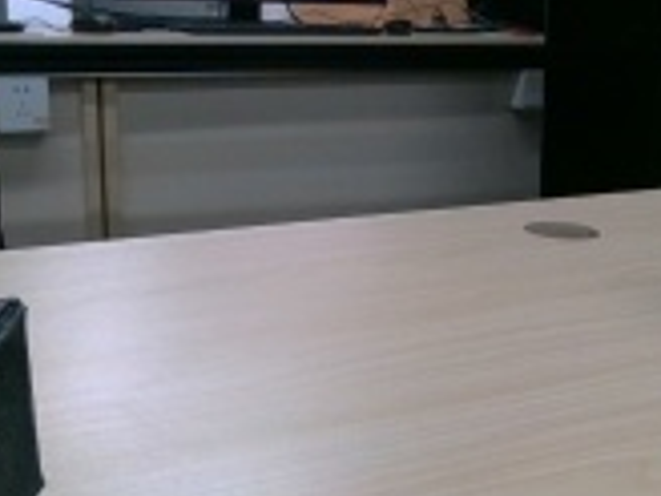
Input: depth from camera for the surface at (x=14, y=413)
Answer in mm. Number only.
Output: 91
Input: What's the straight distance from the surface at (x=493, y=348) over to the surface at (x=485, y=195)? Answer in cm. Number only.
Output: 137.6
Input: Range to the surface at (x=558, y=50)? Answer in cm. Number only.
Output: 147.6
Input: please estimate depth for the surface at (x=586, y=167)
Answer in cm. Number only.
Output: 144.5
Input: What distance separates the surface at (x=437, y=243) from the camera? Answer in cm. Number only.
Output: 54.8
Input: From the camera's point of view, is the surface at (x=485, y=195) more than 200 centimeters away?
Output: No.
